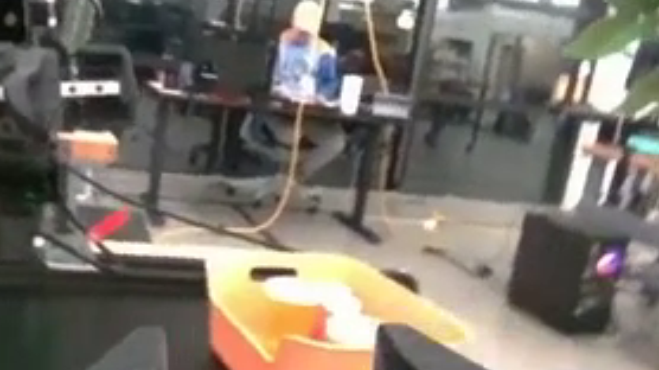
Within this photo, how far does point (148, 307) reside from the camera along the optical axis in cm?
70.3

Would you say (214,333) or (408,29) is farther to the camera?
(408,29)

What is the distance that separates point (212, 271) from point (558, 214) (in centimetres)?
327.5

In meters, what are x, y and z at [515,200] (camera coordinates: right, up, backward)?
(1.228, -0.111, -5.464)

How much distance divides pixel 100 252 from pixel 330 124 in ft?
11.432

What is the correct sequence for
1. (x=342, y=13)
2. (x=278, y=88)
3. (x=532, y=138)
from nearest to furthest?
1. (x=278, y=88)
2. (x=342, y=13)
3. (x=532, y=138)

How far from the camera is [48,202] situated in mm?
709

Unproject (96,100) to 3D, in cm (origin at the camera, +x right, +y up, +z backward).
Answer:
(-17.6, 6.4, -56.8)

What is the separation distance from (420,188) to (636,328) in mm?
1876

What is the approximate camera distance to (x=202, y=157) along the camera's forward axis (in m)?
4.226

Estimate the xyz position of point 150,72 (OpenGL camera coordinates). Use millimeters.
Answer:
(-936, 586, -3961)

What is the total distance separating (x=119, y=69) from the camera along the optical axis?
57.5 centimetres

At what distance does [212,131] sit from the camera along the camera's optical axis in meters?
4.214

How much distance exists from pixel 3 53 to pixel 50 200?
0.670 feet

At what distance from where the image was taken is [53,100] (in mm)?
536

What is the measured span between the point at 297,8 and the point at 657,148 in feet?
7.119

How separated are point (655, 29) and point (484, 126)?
16.533 ft

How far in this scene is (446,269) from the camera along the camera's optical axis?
415.6 centimetres

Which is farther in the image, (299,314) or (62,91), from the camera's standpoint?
(299,314)

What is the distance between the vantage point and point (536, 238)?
11.880ft

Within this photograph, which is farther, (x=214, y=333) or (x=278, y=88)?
(x=278, y=88)

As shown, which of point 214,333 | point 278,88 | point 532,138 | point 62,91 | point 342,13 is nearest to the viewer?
point 62,91

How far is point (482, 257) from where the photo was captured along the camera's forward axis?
4.485 metres
